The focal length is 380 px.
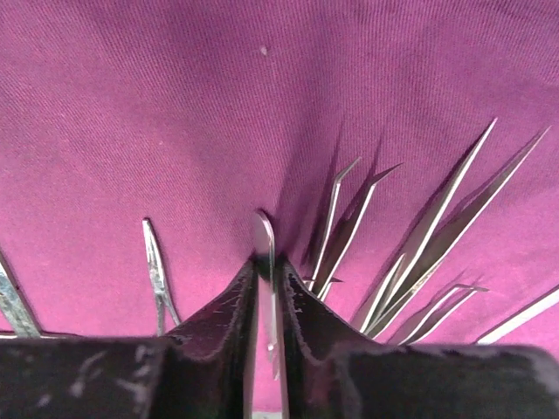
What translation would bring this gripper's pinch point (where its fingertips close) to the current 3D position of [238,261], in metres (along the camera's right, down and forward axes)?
(-0.010, -0.002, -0.007)

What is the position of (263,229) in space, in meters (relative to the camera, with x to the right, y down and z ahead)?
(-0.005, 0.007, 0.126)

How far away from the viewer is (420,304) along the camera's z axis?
0.576 feet

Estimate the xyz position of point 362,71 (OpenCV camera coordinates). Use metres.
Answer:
(0.019, -0.032, 0.087)

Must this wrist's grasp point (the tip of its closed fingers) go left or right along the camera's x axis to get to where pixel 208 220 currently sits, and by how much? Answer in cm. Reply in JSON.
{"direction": "left", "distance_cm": 1.8}

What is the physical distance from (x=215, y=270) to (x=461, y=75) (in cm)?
10.4

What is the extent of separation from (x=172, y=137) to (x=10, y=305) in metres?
0.12

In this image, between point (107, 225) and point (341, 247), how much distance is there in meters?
0.08

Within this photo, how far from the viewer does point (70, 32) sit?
0.252 ft

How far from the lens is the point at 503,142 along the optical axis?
10.5 centimetres

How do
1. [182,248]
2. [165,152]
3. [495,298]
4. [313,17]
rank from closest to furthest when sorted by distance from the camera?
[313,17] → [165,152] → [182,248] → [495,298]

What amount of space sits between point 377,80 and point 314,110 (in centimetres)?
1.6

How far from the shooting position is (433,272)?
155 mm

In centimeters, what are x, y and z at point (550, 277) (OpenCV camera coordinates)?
(11.8, 2.9, 16.3)

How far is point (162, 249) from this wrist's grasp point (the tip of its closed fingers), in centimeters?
4.1

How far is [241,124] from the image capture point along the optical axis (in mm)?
96

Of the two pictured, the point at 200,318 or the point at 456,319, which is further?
the point at 456,319

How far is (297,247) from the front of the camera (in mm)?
137

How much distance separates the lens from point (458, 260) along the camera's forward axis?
0.15m

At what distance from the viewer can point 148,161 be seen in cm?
10.3

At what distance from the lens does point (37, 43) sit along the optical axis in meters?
0.08

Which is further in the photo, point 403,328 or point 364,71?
point 403,328

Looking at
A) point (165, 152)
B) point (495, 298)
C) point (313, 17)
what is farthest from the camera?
point (495, 298)

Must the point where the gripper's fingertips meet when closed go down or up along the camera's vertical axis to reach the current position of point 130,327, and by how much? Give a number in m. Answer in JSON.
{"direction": "down", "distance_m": 0.035}

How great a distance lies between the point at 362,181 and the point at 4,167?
3.97 inches

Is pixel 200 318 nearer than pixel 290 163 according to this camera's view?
Yes

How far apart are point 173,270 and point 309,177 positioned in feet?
0.22
